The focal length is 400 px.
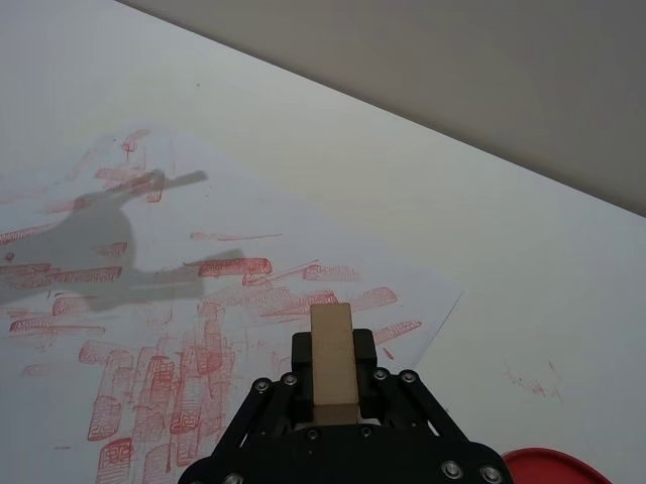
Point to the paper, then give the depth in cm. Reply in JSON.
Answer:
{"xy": [203, 292], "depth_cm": 22.2}

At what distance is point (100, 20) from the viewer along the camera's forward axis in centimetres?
47.5

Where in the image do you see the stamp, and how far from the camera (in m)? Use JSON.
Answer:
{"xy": [333, 361], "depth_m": 0.154}

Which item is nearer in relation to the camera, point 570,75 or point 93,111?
point 570,75

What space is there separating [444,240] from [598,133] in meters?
0.138

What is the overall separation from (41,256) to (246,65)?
0.284m

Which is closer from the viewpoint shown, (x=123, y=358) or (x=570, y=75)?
(x=123, y=358)

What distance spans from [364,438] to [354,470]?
0.46 inches

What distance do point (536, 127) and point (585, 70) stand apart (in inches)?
1.97

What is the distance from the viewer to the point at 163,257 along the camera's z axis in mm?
237

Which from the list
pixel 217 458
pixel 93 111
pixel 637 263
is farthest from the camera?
pixel 93 111

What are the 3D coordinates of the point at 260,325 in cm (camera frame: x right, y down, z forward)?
(-3.2, 4.4, 21.0)

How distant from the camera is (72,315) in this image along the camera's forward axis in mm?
207

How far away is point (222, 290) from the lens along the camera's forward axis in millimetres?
224

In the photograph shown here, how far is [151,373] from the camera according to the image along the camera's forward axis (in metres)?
0.188

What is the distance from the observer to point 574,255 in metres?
0.261

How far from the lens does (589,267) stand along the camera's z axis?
25.5 cm

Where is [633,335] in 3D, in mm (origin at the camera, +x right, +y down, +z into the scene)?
(179, 53, 225)

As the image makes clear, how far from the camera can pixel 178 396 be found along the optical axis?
0.181m
